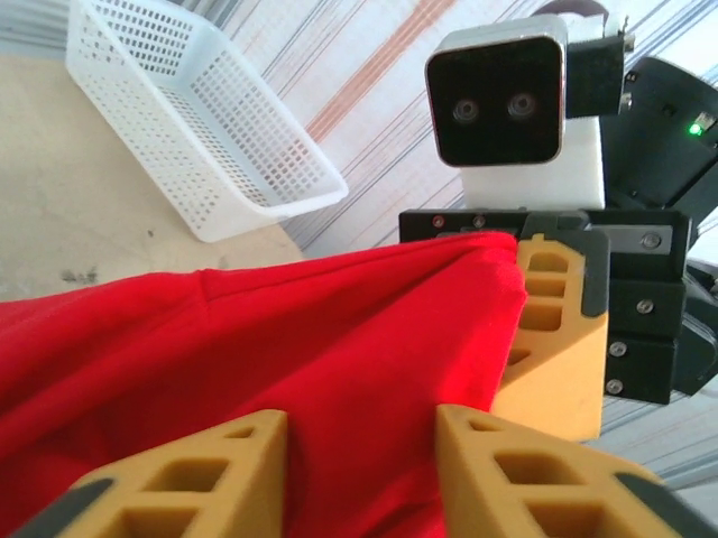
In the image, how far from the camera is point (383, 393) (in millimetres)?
91

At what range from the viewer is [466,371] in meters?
0.094

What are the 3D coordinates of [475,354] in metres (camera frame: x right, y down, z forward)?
(0.026, 0.019, 0.096)

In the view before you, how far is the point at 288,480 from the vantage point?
0.295ft

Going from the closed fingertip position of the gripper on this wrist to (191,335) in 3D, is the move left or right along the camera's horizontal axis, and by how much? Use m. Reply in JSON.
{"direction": "left", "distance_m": 0.040}

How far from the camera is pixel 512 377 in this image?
10.0cm

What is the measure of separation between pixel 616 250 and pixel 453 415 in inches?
4.20

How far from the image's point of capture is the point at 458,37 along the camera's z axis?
14.3 centimetres

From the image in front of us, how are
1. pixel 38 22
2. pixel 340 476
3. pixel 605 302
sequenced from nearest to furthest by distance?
pixel 340 476
pixel 605 302
pixel 38 22

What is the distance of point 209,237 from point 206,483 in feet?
1.491

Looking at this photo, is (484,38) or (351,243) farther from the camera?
(351,243)

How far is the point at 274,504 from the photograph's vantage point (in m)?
0.082

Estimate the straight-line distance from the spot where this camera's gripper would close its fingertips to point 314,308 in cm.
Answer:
3.1

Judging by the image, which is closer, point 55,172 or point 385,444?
point 385,444

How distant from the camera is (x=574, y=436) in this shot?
10.9cm

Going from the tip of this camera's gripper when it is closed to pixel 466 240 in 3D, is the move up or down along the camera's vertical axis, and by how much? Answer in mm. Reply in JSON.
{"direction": "up", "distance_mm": 41}

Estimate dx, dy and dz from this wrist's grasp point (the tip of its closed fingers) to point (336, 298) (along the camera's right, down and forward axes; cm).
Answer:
(-0.5, -2.6, 1.7)

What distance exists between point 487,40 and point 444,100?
0.022 metres

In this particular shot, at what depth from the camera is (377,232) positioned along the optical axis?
2.266 ft

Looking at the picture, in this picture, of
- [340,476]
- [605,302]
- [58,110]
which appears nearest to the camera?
[340,476]

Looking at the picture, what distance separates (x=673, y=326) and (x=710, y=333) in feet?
0.336

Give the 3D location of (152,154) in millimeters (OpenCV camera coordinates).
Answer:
(-225, -125, 483)

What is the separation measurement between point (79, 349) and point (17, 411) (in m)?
0.019

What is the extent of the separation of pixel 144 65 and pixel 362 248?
0.412 metres

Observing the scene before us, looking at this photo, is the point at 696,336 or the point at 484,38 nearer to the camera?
the point at 484,38

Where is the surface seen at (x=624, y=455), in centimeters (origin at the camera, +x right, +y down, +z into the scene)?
(41.8, 29.4, 67.0)

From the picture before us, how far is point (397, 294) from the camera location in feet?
0.369
